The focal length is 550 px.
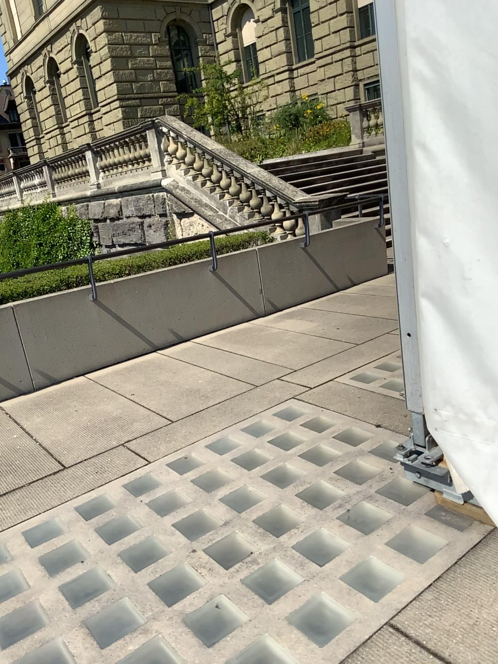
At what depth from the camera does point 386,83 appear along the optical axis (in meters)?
2.06

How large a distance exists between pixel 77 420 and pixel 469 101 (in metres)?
3.21

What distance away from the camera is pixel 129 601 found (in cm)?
211

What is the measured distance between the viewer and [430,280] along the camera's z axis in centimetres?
217

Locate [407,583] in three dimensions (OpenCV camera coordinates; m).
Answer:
(0.58, 0.94, 2.00)

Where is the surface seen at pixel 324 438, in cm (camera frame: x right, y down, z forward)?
(44, 65, 314)

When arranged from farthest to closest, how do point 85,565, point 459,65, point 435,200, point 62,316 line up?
point 62,316, point 85,565, point 435,200, point 459,65

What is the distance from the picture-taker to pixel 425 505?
2.44 meters

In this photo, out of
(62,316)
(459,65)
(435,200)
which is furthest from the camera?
(62,316)

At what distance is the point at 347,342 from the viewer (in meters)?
4.79

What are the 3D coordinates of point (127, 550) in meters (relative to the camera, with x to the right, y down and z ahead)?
(-0.53, 0.99, 2.41)

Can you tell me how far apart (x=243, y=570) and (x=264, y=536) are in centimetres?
21

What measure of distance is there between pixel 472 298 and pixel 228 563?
1.42 metres

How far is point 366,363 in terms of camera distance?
4203mm

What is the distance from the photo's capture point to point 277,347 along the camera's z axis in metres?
4.97

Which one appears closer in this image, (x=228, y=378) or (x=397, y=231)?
(x=397, y=231)

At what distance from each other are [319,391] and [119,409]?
1465 mm

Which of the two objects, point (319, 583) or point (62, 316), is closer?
point (319, 583)

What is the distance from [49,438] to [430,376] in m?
2.58

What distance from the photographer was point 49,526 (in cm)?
266

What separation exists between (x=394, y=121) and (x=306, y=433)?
6.01 feet

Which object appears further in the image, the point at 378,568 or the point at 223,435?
the point at 223,435

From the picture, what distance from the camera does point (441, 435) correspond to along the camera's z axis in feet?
7.60
